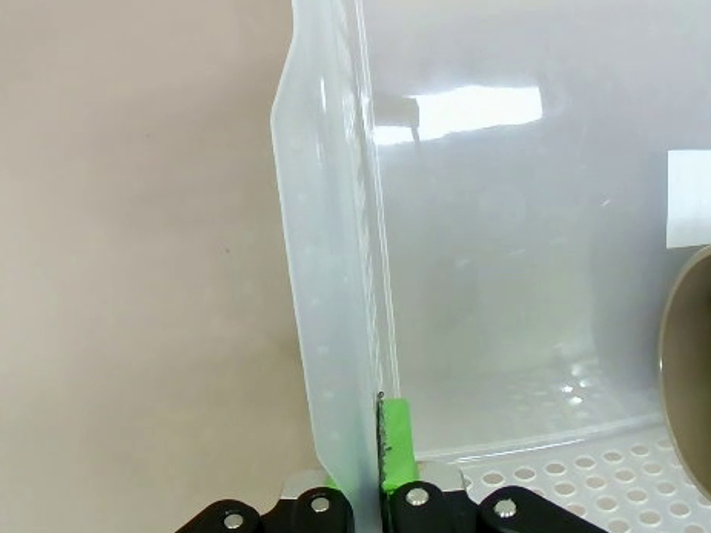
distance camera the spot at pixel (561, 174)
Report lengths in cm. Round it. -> Its depth is about 18 centimetres.
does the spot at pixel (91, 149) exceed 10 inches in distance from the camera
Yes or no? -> No
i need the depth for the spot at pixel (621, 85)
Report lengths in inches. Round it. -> Its depth is about 7 inches.
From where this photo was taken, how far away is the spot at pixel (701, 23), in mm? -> 166 millimetres.
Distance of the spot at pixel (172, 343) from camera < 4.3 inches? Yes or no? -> No
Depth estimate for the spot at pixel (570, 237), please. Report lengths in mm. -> I'd say 189 millimetres.
